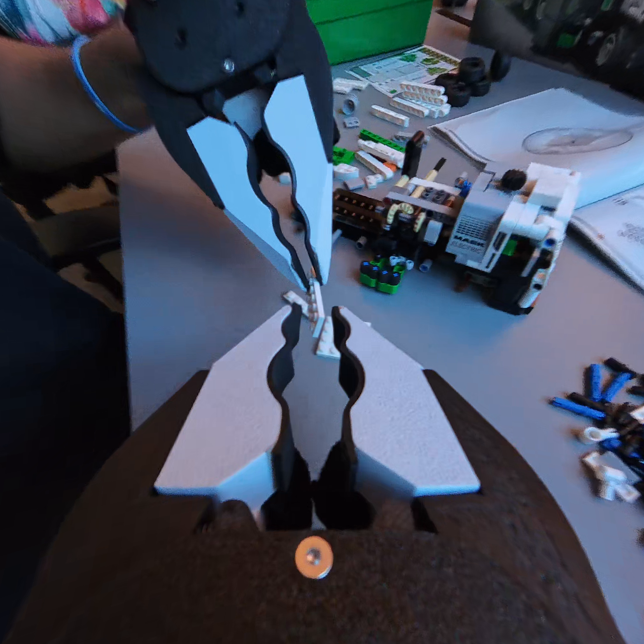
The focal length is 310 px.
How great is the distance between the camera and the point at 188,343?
228 millimetres

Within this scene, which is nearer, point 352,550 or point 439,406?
point 352,550

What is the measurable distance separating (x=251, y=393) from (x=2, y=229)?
27.9 centimetres

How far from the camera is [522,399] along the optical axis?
188mm

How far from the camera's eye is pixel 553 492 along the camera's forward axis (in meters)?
0.158

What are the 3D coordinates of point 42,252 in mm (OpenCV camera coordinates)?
(-247, -60, 280)

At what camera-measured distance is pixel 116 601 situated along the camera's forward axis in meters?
0.042

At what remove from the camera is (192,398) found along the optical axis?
8.4 cm

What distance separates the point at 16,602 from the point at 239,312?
194 millimetres

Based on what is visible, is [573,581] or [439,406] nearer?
[573,581]

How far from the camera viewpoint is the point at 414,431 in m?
0.074

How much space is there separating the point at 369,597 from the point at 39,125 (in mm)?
418

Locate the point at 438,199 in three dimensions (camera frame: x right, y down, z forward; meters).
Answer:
(0.080, -0.083, 0.223)

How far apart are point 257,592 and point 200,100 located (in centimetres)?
20.2

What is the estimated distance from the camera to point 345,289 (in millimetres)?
248

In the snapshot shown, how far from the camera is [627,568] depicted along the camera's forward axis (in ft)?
0.455

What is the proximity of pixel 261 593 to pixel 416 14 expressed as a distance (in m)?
0.678

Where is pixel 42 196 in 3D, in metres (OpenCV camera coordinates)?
(-0.715, -0.316, 0.819)

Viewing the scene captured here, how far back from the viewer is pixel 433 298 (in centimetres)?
23.6

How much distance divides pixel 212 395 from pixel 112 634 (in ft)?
0.165

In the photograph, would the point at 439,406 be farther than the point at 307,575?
Yes
